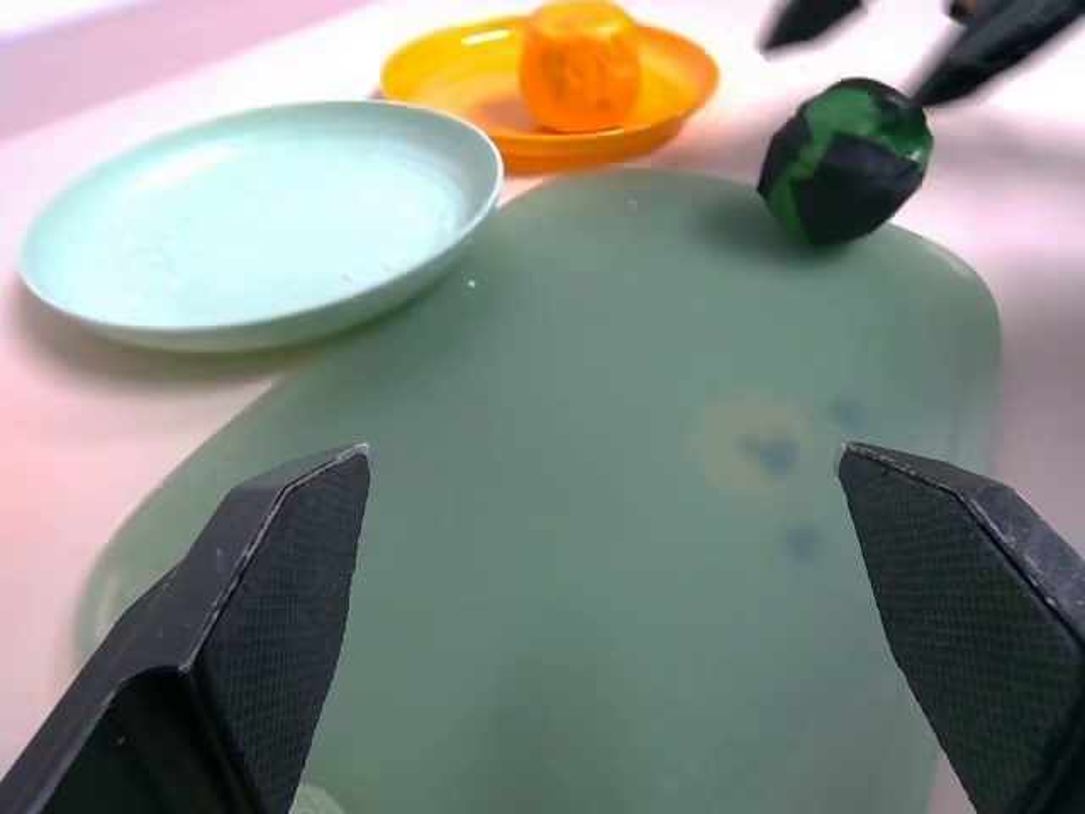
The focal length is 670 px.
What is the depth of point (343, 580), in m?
0.088
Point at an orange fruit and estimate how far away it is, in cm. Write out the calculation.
Location: (578, 60)
Endpoints: (519, 66), (639, 66)
Span in the image = 639 - 519 = 120 px
Actual span: about 6.2 cm
Depth = focal length * actual span / span in the image = 670 * 6.2 / 120 = 34.6 cm
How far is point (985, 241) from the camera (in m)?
0.273
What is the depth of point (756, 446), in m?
0.198
